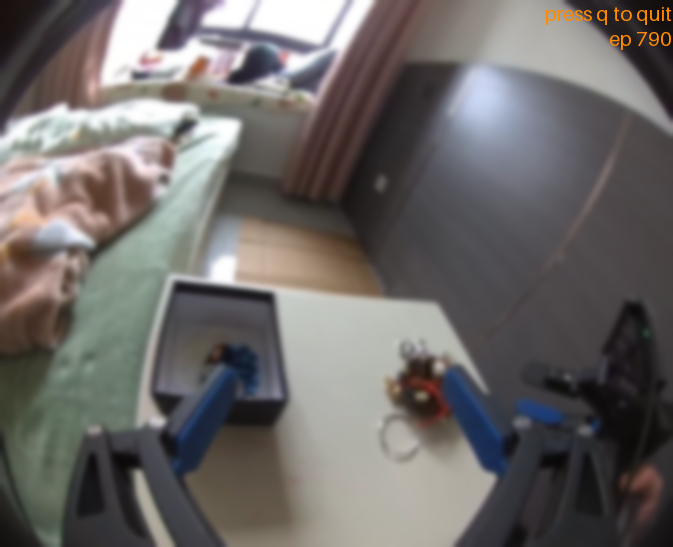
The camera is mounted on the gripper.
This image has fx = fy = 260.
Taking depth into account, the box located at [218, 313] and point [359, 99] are 153.2 cm apart.
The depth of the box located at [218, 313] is 24.5 cm.
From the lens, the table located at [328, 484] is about 18.1 cm away.
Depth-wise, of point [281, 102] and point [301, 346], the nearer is point [301, 346].
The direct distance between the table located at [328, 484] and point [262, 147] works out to 172.4 cm.
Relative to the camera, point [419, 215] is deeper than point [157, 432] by 97.9 cm.
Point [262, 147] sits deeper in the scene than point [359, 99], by 20.3 cm.
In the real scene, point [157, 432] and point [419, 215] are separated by 112.3 cm, point to point.
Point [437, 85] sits 90.6 cm from the camera.
